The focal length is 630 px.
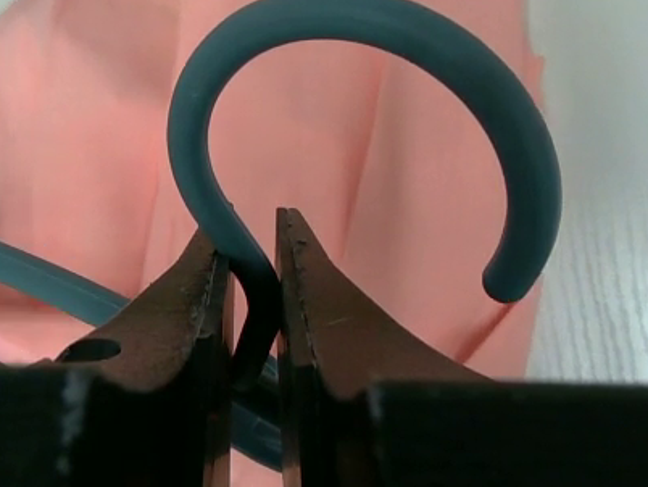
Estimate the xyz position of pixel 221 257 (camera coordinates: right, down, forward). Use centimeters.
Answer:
(-1.9, 0.3, 11.8)

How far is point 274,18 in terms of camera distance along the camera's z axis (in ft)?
0.31

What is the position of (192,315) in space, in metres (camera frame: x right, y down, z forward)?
(-0.019, 0.010, 0.090)

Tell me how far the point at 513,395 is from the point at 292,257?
0.247ft

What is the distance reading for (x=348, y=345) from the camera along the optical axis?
0.255 ft

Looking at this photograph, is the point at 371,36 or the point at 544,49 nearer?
the point at 371,36

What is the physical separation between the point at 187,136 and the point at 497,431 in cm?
8.2

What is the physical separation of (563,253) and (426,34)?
188 millimetres

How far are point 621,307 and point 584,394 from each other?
232 mm

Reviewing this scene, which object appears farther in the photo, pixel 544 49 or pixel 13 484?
pixel 544 49

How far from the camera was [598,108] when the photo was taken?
0.863ft

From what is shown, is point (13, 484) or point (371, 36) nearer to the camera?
point (13, 484)

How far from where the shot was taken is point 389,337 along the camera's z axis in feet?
0.27

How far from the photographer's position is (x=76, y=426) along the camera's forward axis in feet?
0.12

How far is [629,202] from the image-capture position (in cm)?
25.6

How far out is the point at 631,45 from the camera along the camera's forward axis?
0.26m

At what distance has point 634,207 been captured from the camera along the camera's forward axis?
0.26m
